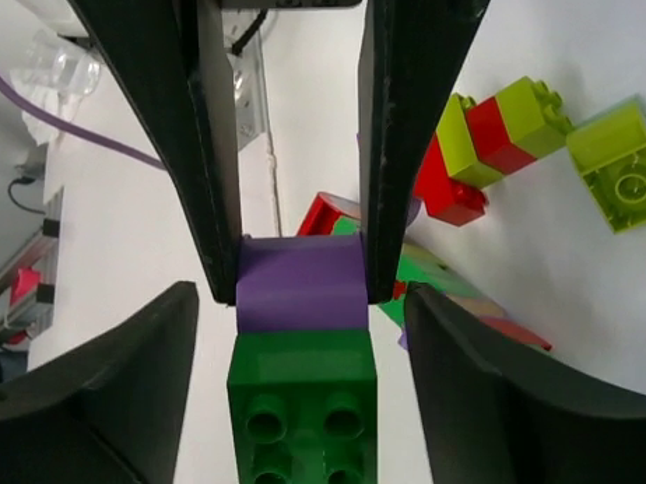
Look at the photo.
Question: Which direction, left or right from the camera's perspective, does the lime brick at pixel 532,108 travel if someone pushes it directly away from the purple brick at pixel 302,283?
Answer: right

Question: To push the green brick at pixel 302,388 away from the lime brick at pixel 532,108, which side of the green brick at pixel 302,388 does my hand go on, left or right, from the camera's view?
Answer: right

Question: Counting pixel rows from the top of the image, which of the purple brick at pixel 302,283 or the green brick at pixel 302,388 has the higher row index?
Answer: the green brick

